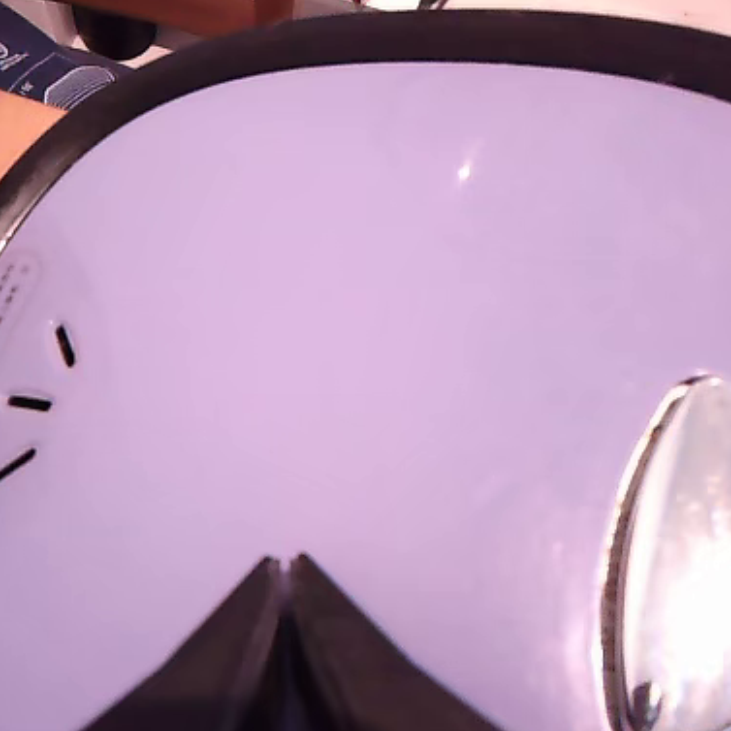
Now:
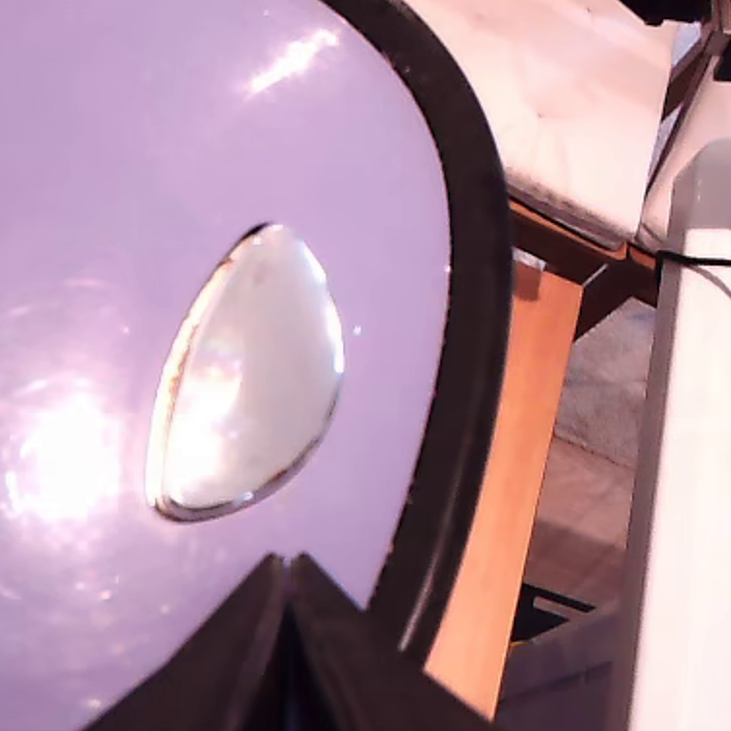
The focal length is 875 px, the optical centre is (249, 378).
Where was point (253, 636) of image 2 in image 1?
on the gripper
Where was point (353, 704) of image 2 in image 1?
on the gripper
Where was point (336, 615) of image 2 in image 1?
on the gripper
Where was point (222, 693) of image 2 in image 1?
on the gripper
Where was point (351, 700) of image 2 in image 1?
on the gripper
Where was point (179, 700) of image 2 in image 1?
on the gripper
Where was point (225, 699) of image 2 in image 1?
on the gripper
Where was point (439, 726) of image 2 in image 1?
on the gripper
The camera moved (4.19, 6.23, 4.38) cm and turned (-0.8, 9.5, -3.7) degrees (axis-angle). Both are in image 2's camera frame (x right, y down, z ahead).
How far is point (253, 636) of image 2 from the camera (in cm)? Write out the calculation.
In image 1: it moves with the camera, so can't triangulate
Depth ≈ 10.3 cm
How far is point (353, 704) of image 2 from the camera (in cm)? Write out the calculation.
In image 1: it moves with the camera, so can't triangulate
Depth ≈ 8.8 cm
